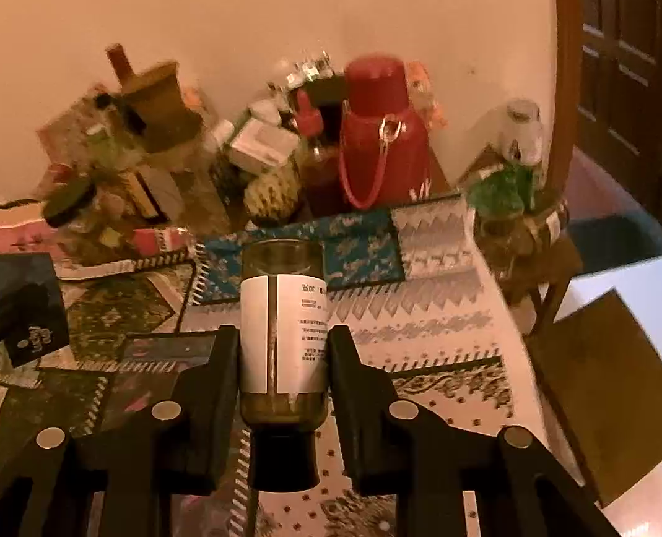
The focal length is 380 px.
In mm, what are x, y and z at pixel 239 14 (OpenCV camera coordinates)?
(-147, -445, 546)

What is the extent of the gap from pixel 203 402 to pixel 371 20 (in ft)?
2.233

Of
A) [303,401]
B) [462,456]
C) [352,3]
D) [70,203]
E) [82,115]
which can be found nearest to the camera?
[462,456]

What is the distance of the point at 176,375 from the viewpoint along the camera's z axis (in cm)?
38.2

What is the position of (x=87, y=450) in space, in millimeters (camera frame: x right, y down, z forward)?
(-51, 41, 64)

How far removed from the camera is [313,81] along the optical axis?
47.6 cm

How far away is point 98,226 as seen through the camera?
47.0 centimetres

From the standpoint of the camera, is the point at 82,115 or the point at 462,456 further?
the point at 82,115

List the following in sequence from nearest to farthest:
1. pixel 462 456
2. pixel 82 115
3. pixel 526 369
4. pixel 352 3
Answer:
pixel 462 456 → pixel 526 369 → pixel 352 3 → pixel 82 115

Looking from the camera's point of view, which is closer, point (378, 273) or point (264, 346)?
point (264, 346)

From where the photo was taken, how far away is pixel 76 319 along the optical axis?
0.463 metres

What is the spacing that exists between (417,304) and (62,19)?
0.801 meters

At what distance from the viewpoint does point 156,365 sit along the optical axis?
396 mm

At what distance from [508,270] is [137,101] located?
2.298 ft

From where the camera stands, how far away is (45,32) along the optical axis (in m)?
0.493

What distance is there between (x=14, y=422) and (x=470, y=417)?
555mm

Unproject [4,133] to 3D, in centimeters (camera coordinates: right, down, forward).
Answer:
(-79.9, -33.0, 63.8)

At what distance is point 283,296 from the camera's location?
0.110 metres

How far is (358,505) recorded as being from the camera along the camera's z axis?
0.267m

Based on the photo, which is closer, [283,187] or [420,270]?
[420,270]

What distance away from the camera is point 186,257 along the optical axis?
18.53 inches

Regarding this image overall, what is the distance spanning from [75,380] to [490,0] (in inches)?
35.62

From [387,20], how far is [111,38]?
52.3cm
